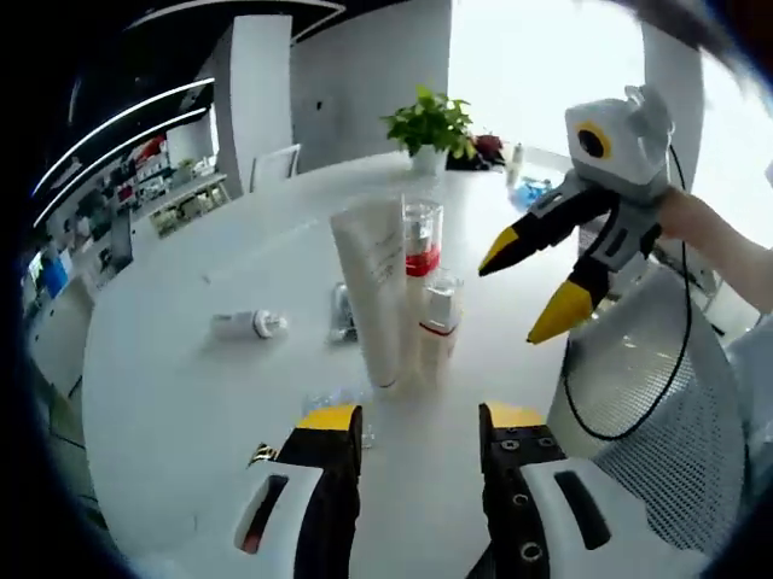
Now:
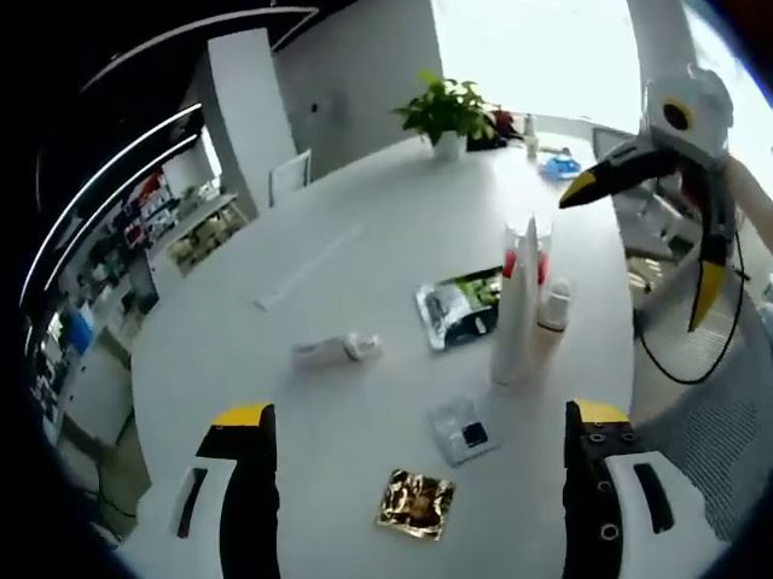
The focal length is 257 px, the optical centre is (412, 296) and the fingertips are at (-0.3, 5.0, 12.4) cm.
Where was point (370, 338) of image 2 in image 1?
[278, 318]
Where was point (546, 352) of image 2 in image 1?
[433, 358]
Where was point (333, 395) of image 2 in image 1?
[234, 366]
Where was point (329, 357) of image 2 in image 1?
[241, 330]
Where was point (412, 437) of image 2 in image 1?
[284, 415]
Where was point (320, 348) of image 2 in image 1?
[234, 319]
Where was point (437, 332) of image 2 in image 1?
[342, 324]
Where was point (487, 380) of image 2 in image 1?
[365, 377]
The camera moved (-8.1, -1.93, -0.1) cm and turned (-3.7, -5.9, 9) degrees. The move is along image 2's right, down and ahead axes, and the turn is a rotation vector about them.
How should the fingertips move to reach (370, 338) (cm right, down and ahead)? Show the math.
Match in image 1: (278, 318)
Lens distortion: too large to triangulate
Depth ≈ 30.8 cm
Right of the camera ≈ -5.2 cm
Down from the camera ≈ 5.0 cm
Offset = (right, down, depth) - fingertips = (-5.2, 5.0, 30.8) - (-0.3, 5.0, 12.4) = (-4.9, 0.0, 18.4) cm
Between the fingers? no
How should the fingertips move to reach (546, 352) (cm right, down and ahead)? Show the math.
Match in image 1: (433, 358)
Lens distortion: too large to triangulate
Depth ≈ 22.0 cm
Right of the camera ≈ 12.9 cm
Down from the camera ≈ 5.4 cm
Offset = (right, down, depth) - fingertips = (12.9, 5.4, 22.0) - (-0.3, 5.0, 12.4) = (13.2, 0.4, 9.6) cm
Between the fingers? no
